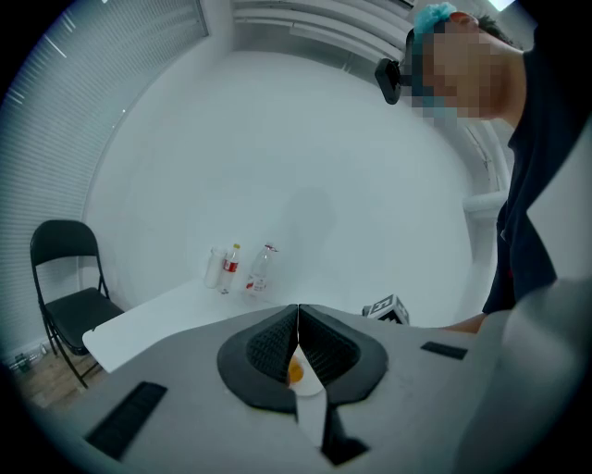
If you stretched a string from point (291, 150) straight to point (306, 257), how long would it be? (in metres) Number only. 0.592
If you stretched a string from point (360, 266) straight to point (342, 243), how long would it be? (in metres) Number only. 0.171
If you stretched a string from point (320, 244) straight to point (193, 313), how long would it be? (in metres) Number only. 0.623
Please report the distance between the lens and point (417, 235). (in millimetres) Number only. 795
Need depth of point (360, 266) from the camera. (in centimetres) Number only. 73.1
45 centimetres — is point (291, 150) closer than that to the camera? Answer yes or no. no
